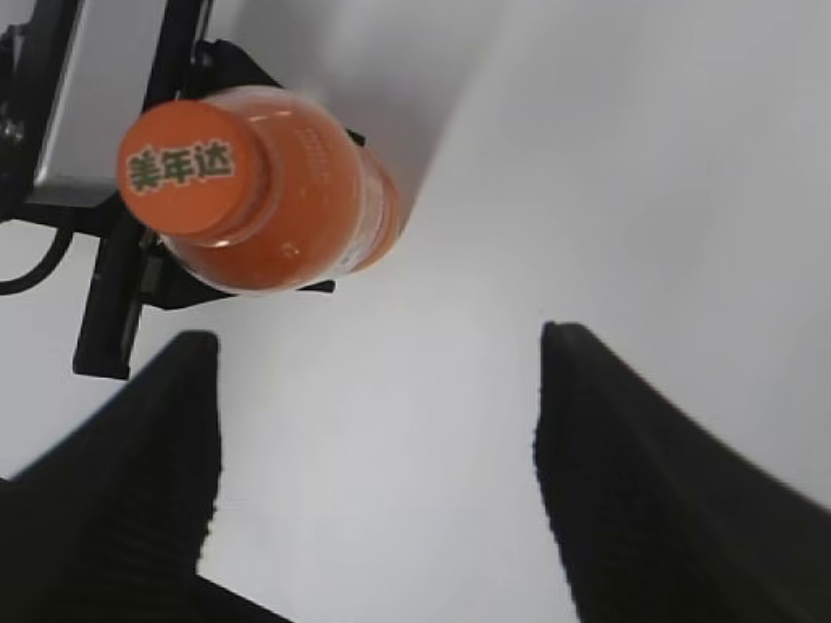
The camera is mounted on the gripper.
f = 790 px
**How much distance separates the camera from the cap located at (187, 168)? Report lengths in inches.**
Depth: 6.5 in.

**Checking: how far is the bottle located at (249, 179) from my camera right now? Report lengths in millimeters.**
Its depth is about 167 mm.

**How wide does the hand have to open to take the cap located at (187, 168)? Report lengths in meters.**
Something like 0.030 m.

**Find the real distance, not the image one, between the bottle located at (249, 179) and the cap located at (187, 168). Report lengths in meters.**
They're about 0.013 m apart.

